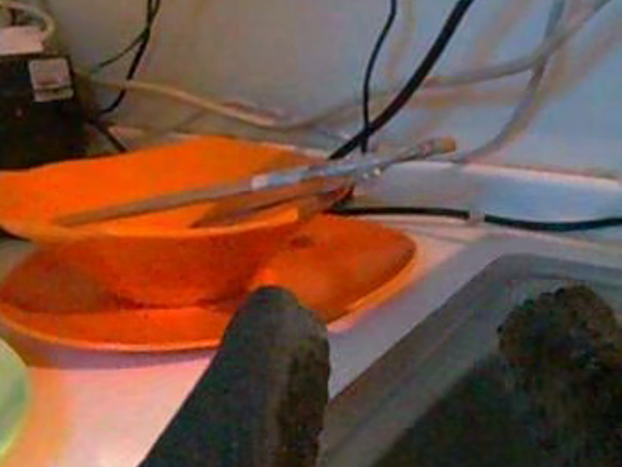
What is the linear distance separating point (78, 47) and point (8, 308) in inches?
15.58

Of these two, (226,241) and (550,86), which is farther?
(550,86)

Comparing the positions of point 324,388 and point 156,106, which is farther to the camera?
point 156,106

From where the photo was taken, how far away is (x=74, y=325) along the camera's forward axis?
36.0cm

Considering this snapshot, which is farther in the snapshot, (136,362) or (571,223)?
(571,223)

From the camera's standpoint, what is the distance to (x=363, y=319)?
0.374 meters

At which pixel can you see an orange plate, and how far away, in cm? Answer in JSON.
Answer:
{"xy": [321, 271], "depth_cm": 40.8}

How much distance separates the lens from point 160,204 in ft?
1.315

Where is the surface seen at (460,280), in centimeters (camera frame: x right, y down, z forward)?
(8.4, 2.7, 41.5)

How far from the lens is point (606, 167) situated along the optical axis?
44.6cm

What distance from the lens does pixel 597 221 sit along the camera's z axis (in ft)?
1.460

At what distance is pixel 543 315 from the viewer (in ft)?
0.309

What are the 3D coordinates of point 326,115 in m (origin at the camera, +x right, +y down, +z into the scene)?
(0.012, -0.084, 0.546)

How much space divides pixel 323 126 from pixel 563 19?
18.9 centimetres

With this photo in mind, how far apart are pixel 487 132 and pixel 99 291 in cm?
26.0

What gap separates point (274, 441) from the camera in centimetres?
6.7

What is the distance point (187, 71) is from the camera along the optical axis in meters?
0.622

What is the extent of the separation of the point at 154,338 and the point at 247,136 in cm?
27.8

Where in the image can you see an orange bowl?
(163, 215)
